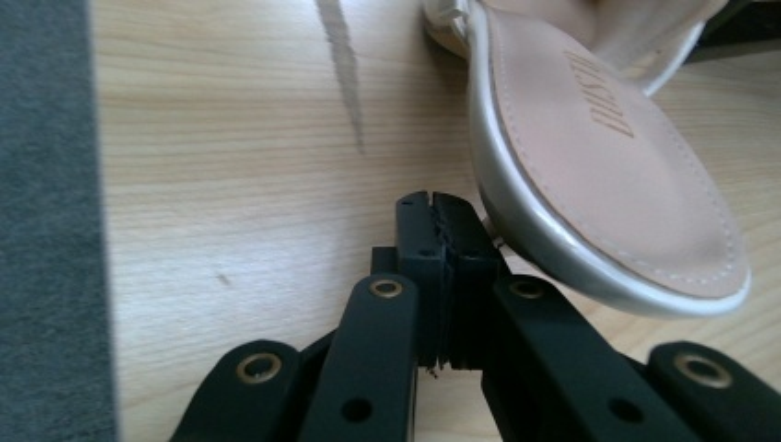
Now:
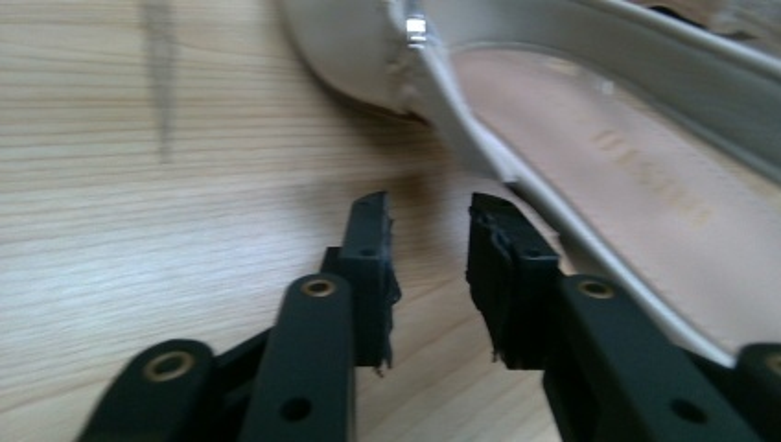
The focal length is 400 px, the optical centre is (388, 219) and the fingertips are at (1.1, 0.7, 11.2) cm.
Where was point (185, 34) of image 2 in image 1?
[359, 46]
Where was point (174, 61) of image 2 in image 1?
[355, 69]
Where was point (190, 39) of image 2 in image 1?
[364, 50]
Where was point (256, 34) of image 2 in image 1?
[412, 45]
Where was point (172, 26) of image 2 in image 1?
[349, 39]
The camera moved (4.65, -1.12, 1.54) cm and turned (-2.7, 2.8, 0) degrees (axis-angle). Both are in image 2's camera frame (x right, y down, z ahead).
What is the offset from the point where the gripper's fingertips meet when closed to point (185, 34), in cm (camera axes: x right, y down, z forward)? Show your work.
Match in image 1: (359, 46)
Lens distortion: small
Without the rotation = (359, 46) rotated by (2.7, -2.8, 0) degrees = (338, 22)
Shift in x = 338 - 185 = 153 px
Pixels from centre = 338 - 388 = -50 px
Depth = (focal length * move right - pixels from centre * move ahead) / shift = (400 * 4.65 - (-50) * 1.54) / 153 = (1860 - (-77)) / 153 = 1937 / 153 = 12.7 cm
Right of the camera = (x - centre x) * depth / focal length = (185 - 388) * 12.7 / 400 = -6.4 cm
Down from the camera = (y - centre y) * depth / focal length = (34 - 219) * 12.7 / 400 = -5.9 cm
From the fingertips = (right, down, depth) - fingertips = (-6.4, -5.9, 12.7) - (1.1, 0.7, 11.2) = (-7.5, -6.6, 1.5) cm
Between the fingers? no
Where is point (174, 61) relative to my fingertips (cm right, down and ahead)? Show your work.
Match in image 1: (355, 69)
Lens distortion: small
Without the rotation = (355, 69) rotated by (2.7, -2.8, 0) degrees = (334, 46)
Shift in x = 334 - 174 = 160 px
Pixels from centre = 334 - 388 = -54 px
Depth = (focal length * move right - pixels from centre * move ahead) / shift = (400 * 4.65 - (-54) * 1.54) / 160 = (1860 - (-83.16)) / 160 = 1943.16 / 160 = 12.1 cm
Right of the camera = (x - centre x) * depth / focal length = (174 - 388) * 12.1 / 400 = -6.5 cm
Down from the camera = (y - centre y) * depth / focal length = (61 - 219) * 12.1 / 400 = -4.8 cm
From the fingertips = (right, down, depth) - fingertips = (-6.5, -4.8, 12.1) - (1.1, 0.7, 11.2) = (-7.6, -5.5, 0.9) cm
Between the fingers? no
